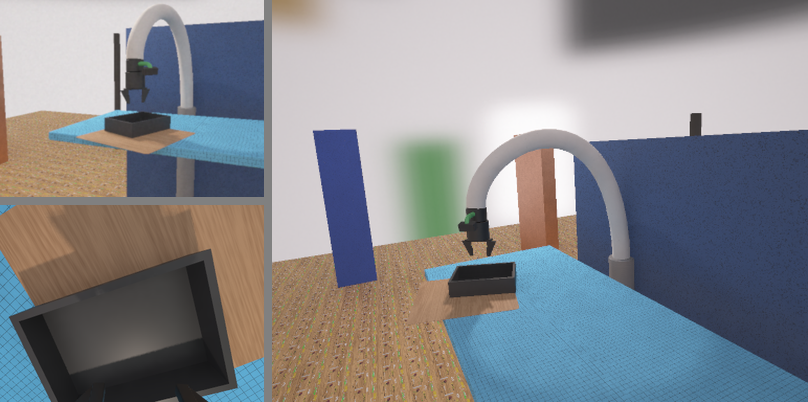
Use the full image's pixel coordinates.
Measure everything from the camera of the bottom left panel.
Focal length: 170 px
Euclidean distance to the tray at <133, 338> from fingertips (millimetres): 95
